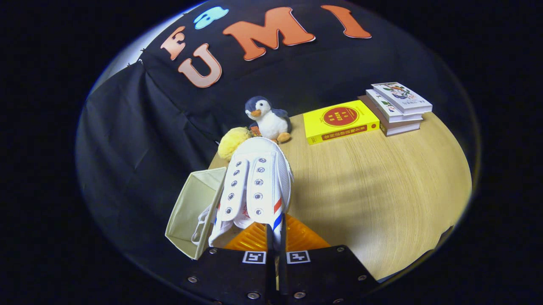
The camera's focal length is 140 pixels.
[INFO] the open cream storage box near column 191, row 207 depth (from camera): 35.6 centimetres
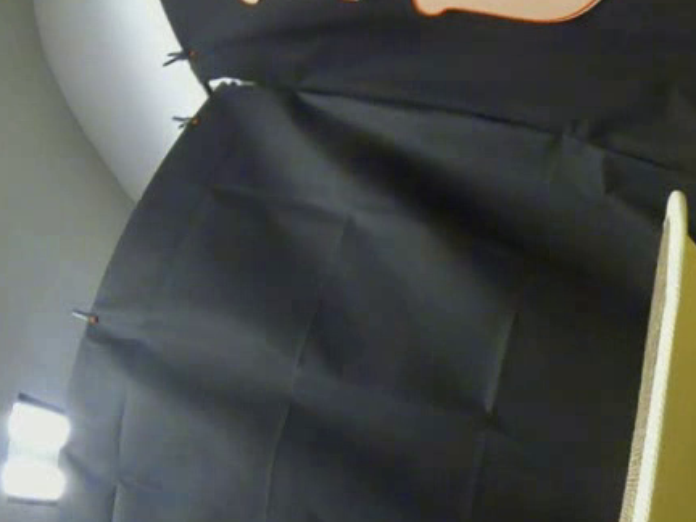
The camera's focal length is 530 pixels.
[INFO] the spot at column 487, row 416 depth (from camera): 84.6 centimetres
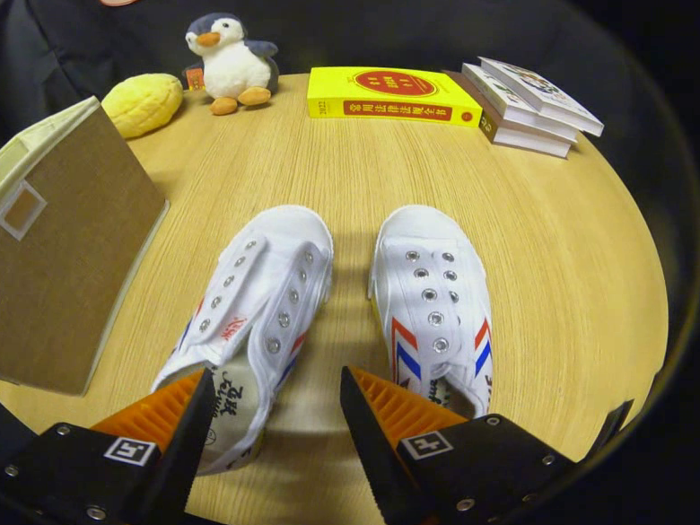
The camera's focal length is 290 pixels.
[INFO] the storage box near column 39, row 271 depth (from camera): 12.1 centimetres
